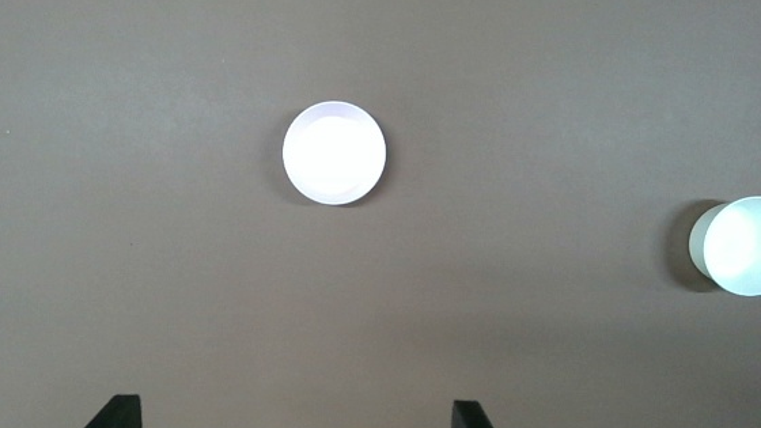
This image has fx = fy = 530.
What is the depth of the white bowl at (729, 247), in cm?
62.7
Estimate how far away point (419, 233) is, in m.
0.666
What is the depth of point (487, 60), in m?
0.643
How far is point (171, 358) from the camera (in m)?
0.684
